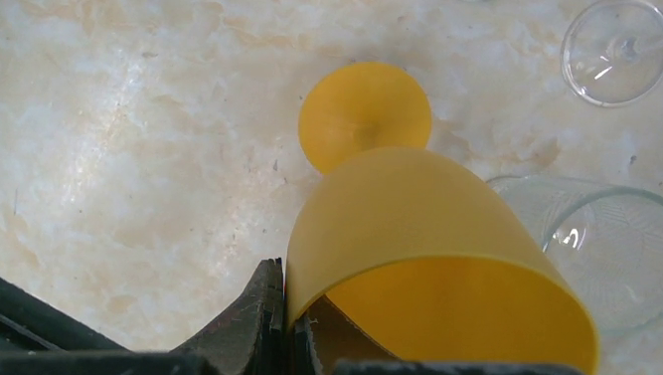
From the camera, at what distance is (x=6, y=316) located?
31.1 centimetres

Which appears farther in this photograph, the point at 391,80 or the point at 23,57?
the point at 23,57

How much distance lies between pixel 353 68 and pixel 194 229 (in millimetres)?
160

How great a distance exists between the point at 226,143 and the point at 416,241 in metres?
0.224

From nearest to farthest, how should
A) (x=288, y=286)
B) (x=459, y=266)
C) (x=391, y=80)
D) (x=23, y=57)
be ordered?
(x=288, y=286) < (x=459, y=266) < (x=391, y=80) < (x=23, y=57)

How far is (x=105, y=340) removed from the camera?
310 mm

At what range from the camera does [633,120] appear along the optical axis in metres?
0.302

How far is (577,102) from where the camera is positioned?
300 millimetres

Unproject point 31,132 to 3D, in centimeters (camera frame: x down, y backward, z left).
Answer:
(-3.9, -29.0, 21.4)

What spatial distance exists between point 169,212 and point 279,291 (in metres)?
0.219

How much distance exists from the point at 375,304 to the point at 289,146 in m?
0.168

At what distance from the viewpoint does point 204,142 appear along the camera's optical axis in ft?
0.968

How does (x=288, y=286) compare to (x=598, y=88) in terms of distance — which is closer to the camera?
(x=288, y=286)

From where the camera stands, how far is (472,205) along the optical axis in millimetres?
113

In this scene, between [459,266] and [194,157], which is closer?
[459,266]

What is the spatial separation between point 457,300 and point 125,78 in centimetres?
25.9

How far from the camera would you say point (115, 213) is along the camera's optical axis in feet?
0.978

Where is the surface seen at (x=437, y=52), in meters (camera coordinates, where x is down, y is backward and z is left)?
(-0.089, -0.294, -0.070)

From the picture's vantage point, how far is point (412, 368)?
0.108 ft

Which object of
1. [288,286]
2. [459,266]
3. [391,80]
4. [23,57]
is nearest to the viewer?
[288,286]

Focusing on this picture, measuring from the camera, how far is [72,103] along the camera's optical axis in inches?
11.39

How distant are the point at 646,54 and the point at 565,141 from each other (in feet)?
0.239

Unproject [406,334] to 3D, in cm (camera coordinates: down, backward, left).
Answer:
(5.0, -14.6, -2.5)
